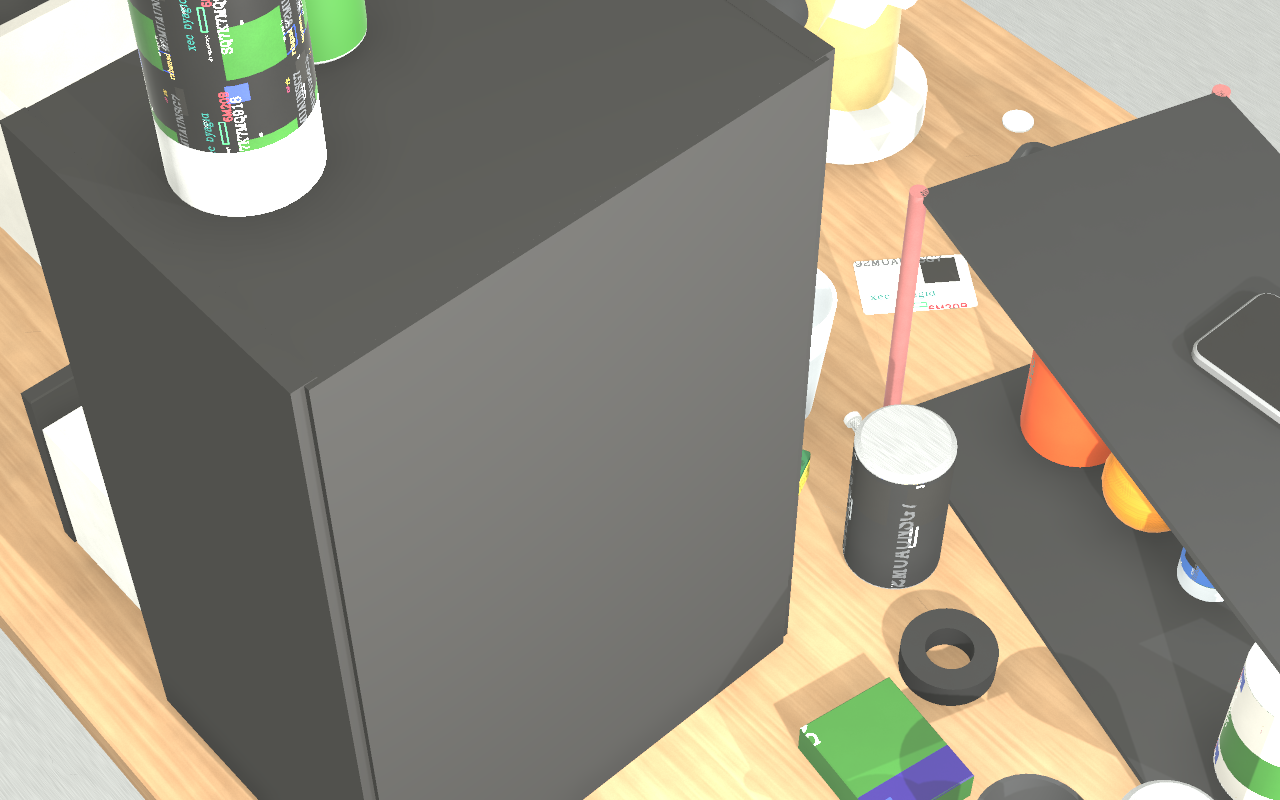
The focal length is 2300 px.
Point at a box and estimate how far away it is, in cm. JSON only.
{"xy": [883, 750], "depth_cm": 143.2}
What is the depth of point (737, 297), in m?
1.204
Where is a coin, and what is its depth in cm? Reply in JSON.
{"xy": [1018, 121], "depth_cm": 183.8}
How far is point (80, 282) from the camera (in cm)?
114.1
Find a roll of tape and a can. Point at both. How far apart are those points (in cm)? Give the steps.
Roll of tape: at (943, 679), depth ≈ 147.4 cm
Can: at (898, 495), depth ≈ 146.1 cm
Gap across the image ≈ 12.2 cm
Depth gap = 147.4 − 146.1 = 1.3 cm
Straight-line distance = √(gap across the image² + depth gap²) = √(12.2² + 1.3²) = 12.3 cm
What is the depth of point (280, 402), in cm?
100.5
